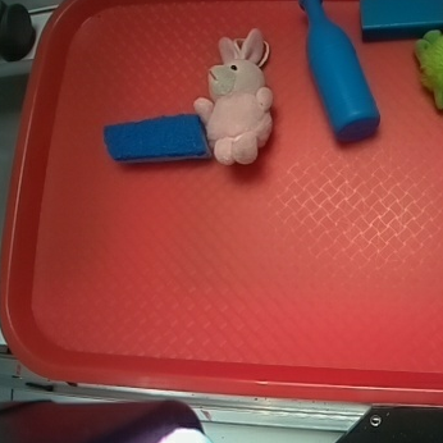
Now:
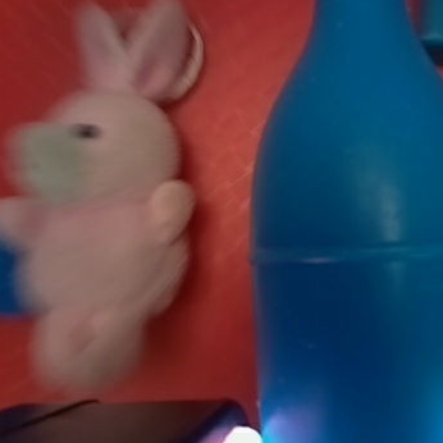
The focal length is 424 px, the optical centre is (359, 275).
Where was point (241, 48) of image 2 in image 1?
[287, 47]
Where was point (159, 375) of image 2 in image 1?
[259, 180]
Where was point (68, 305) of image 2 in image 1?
[227, 133]
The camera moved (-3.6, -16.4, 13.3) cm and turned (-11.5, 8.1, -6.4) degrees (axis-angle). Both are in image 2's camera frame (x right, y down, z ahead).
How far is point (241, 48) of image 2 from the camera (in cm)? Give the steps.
In image 1: (287, 47)
Lens distortion: too large to triangulate
Depth by eye ≈ 12.3 cm
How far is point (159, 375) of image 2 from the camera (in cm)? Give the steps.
In image 1: (259, 180)
Lens distortion: too large to triangulate
Depth by eye ≈ 13.1 cm
